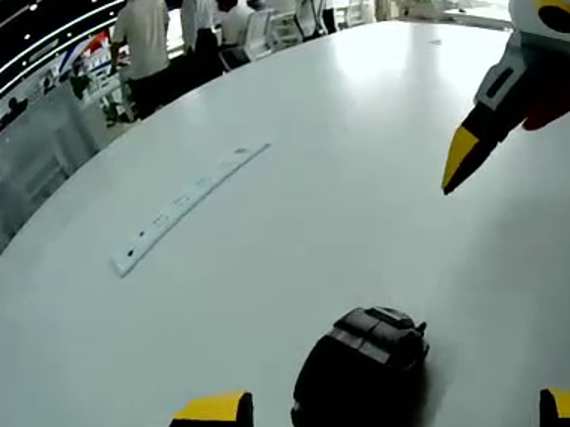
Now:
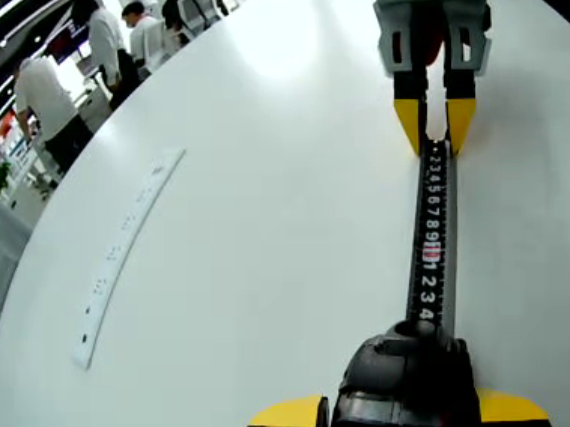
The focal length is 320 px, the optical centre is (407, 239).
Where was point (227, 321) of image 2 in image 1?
[265, 282]
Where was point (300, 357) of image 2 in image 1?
[311, 324]
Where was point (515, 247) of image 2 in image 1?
[495, 303]
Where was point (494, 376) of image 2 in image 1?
[443, 385]
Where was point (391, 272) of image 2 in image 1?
[399, 290]
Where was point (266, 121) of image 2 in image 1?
[345, 147]
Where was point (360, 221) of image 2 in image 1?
[390, 248]
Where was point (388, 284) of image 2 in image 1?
[394, 298]
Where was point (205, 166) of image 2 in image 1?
[284, 163]
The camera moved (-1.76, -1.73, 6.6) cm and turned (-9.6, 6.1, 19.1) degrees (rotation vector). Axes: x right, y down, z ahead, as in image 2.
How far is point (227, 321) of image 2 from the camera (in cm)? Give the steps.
Same point in image 1: (265, 282)
Lens distortion: too large to triangulate
Depth: about 19.3 cm
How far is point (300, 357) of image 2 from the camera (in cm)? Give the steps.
Same point in image 1: (311, 324)
Lens distortion: too large to triangulate
Depth: about 17.5 cm
